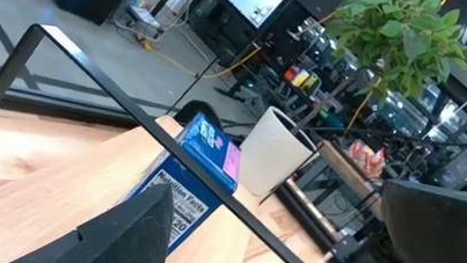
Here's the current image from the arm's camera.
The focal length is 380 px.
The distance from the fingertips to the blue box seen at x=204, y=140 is 108 mm.
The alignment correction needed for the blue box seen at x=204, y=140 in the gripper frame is 32 mm left and 22 mm down.
